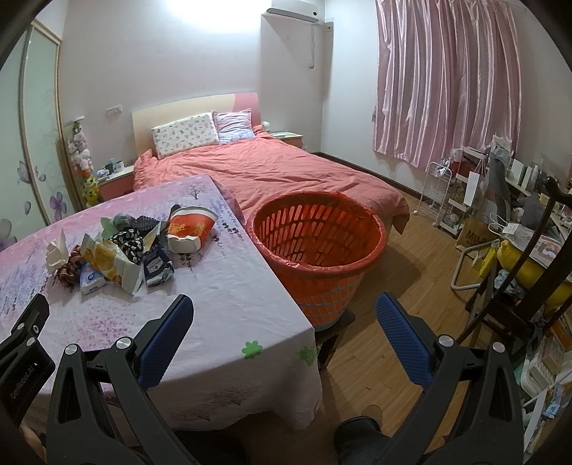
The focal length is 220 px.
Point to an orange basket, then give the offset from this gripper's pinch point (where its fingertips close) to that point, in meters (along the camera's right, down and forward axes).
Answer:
[316,246], offset (0.078, 0.001, 0.441)

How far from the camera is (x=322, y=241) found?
0.561 metres

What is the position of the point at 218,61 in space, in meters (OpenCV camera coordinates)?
(-0.740, -1.850, 1.783)

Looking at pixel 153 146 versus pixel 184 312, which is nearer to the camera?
pixel 184 312

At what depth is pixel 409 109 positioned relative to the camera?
177.9 centimetres

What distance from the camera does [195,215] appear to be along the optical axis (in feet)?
1.119

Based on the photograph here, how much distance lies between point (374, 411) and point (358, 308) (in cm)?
53.7

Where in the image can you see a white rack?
(443,193)

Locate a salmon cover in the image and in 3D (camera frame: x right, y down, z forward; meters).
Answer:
[271, 171], at (-0.093, -0.378, 1.354)

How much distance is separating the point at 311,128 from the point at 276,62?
1.119 metres

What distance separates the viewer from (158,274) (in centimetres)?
26.1

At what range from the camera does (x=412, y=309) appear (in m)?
0.987

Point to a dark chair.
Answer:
(543, 285)

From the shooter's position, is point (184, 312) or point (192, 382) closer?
point (184, 312)

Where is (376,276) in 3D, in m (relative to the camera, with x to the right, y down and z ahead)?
(0.527, 0.259, 1.205)

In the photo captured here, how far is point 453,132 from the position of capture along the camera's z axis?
149.2cm

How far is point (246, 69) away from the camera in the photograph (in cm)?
200.1

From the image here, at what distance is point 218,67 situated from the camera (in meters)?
1.825

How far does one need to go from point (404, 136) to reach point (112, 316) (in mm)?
2624

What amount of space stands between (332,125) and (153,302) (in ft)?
10.369

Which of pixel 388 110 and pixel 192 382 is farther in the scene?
pixel 388 110
